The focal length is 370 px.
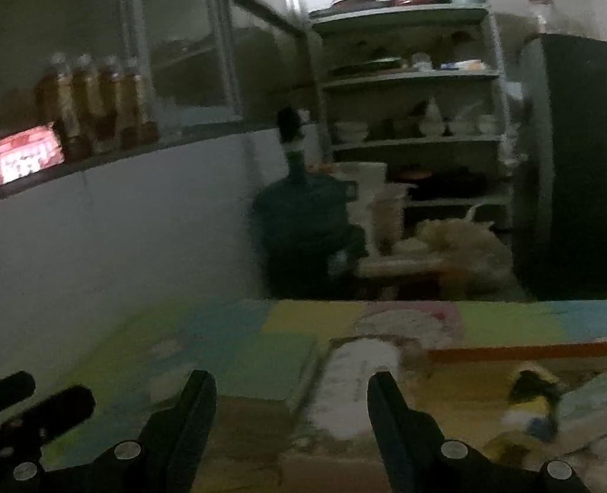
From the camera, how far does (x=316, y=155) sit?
6.007ft

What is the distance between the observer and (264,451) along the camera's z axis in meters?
0.255

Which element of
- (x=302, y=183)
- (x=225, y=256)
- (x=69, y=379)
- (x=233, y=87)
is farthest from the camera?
(x=233, y=87)

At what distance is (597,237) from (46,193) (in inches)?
86.04

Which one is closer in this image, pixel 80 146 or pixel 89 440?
pixel 89 440

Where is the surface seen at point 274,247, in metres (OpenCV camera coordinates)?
(-0.087, 0.004, 1.109)

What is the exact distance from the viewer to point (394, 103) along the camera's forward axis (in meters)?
1.969

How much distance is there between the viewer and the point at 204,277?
0.803 meters

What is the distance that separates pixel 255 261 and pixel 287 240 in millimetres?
111

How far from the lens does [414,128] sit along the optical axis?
6.198ft

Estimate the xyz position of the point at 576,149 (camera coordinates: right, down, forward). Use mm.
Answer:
(1340, -515, 1384)

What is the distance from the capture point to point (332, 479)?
0.635 feet

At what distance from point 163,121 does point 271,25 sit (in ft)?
4.332

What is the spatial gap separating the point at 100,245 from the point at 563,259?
200.1 cm

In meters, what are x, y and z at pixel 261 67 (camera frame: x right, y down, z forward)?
(-0.177, -0.793, 1.463)

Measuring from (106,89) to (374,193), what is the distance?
3.415 ft

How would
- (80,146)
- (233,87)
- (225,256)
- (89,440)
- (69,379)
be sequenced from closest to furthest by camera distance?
(89,440) → (69,379) → (80,146) → (225,256) → (233,87)

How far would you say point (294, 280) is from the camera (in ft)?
3.669

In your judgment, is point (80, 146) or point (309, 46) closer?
point (80, 146)

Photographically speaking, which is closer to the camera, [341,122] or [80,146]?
[80,146]

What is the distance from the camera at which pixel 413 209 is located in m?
1.891

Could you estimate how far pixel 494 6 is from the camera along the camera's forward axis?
65.23 inches

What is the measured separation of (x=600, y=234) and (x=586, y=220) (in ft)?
0.427
